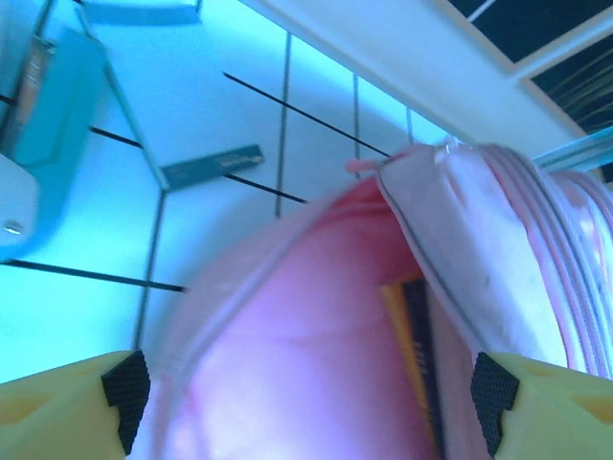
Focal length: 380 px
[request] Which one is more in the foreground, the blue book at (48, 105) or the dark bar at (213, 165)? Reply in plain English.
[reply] Comparing the blue book at (48, 105) with the dark bar at (213, 165), the nearer to the camera is the blue book.
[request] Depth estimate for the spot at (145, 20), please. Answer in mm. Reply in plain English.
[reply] From the viewpoint of this photo, the spot at (145, 20) is 294mm away.
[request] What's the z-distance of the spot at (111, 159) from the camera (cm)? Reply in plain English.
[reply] The distance from the camera to the spot at (111, 159) is 26cm.
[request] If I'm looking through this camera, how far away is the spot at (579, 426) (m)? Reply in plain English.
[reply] Measured from the camera, the spot at (579, 426) is 0.06m away.
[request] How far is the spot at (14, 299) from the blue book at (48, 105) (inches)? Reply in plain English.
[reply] distance from the spot at (14, 299) to the blue book at (48, 105) is roughly 4in
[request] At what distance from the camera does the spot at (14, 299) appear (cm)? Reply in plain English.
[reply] Along the camera's viewing axis, the spot at (14, 299) is 21cm out.
